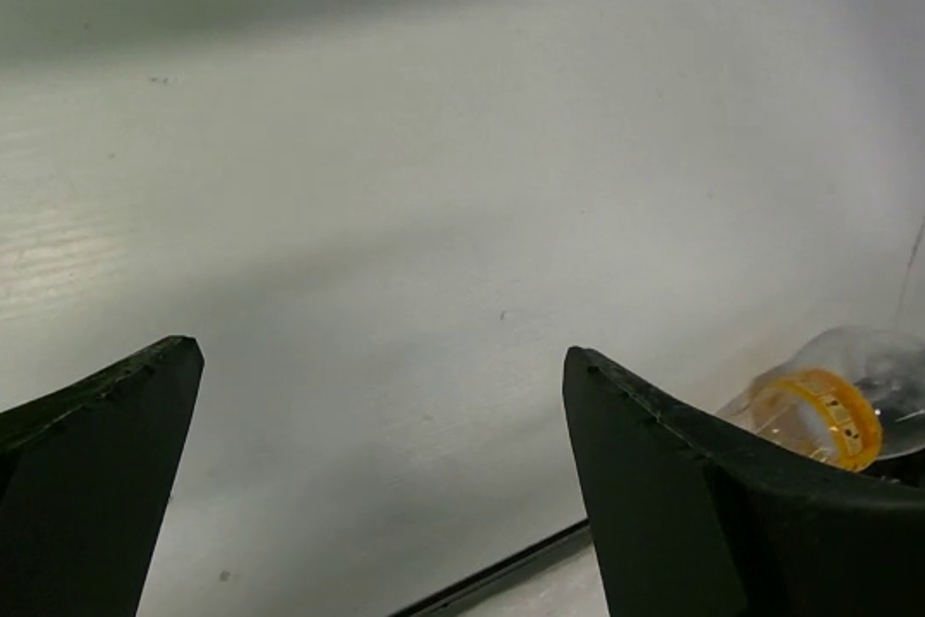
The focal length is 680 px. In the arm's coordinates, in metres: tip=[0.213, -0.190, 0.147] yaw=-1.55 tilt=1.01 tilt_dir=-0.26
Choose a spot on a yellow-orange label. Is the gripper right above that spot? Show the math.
Yellow-orange label: pixel (853, 423)
Spot straight below the gripper: (254, 344)
Offset right in the picture ≈ 0.281 m
Offset up in the picture ≈ -0.039 m
Picture right, in the arm's axes = (cos(yaw), sin(yaw)) = (cos(-1.55), sin(-1.55)) = (0.021, -1.000)
Picture up, in the arm's axes = (-sin(yaw), cos(yaw)) = (1.000, 0.021)
Move = offset right * picture right + offset up * picture up = 0.281 * (0.021, -1.000) + (-0.039) * (1.000, 0.021) = (-0.033, -0.282) m
Target = tip + move = (0.213, -0.190) + (-0.033, -0.282) = (0.180, -0.472) m
Distance to move = sqrt((-0.033)^2 + (-0.282)^2) = 0.284 m
Lined up (within 0.02 m)? 0.284 >= 0.02, so no
